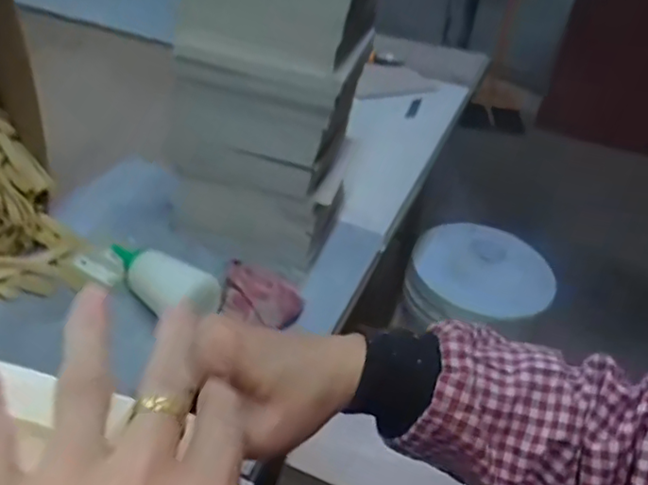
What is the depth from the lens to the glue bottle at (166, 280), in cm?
66.1
